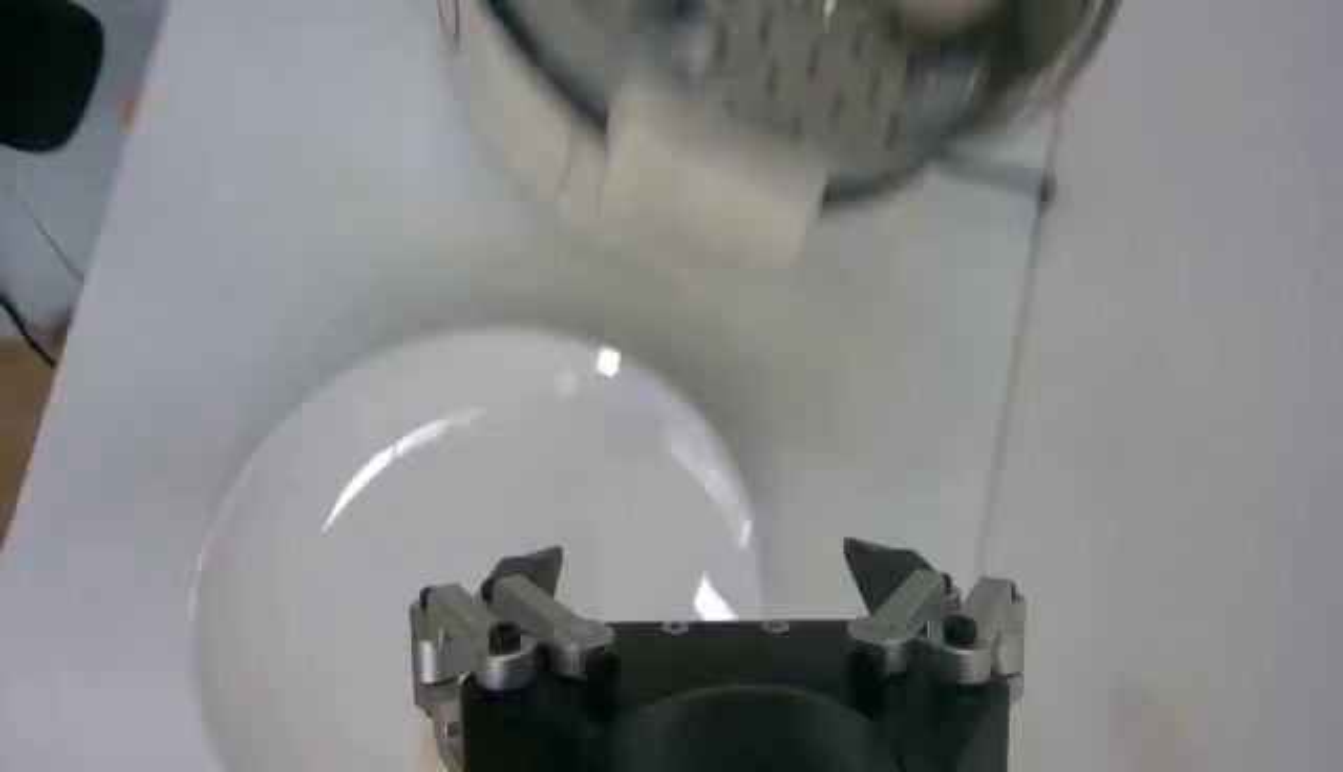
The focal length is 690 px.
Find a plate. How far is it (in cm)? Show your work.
Pixel: (317, 607)
Edges: (198, 663), (702, 419)
Apparent size = sqrt((702 - 198)^2 + (663 - 419)^2) = 560 px
Real size: about 29.5 cm
Depth = focal length * real size / apparent size = 690 * 29.5 / 560 = 36.3 cm
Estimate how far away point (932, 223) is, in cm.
51.5
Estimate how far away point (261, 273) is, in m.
0.367
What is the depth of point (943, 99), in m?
0.335
